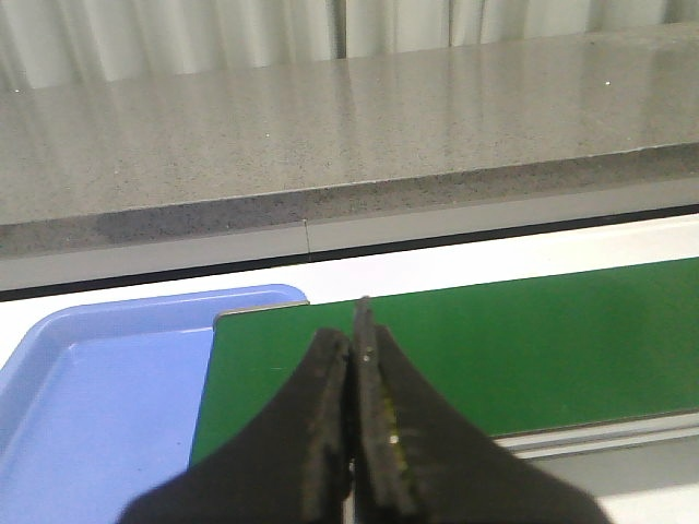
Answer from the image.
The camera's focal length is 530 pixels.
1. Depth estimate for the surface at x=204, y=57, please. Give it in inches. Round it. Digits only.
44
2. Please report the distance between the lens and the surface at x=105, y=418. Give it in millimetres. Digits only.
445
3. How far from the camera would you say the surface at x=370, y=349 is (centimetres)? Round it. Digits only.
10
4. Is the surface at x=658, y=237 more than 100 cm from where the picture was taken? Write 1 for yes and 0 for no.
0
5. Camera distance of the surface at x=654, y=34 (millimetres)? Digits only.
1072
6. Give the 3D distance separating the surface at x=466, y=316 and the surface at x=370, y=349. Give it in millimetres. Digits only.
330
